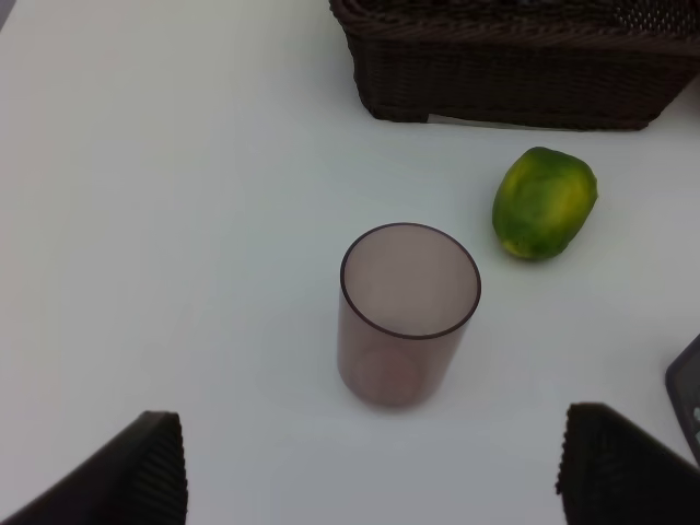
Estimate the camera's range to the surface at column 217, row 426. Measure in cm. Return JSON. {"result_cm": 38}
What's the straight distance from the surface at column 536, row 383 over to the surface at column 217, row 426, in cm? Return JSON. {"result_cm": 19}
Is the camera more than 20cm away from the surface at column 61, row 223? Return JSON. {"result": true}
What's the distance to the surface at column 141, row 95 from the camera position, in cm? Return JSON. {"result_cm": 53}
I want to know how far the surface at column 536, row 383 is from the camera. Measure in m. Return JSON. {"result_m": 0.41}
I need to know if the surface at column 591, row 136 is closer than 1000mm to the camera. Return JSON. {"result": true}
